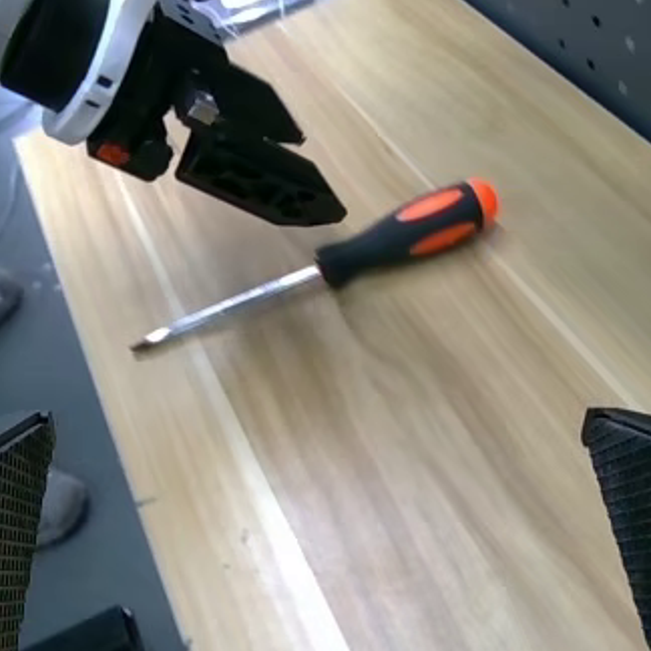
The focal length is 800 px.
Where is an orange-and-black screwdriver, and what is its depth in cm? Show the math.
Position in the image: (430, 226)
Endpoints: (138, 341), (496, 198)
Size in pixels = sqrt((496 - 138)**2 + (341 - 198)**2) = 386 px
Physical size ~ 17.5 cm
Depth = focal length * physical size / size in pixels = 800 * 17.5 / 386 = 36.3 cm
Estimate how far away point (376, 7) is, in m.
0.50
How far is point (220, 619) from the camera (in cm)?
28.9
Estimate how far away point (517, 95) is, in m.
0.42
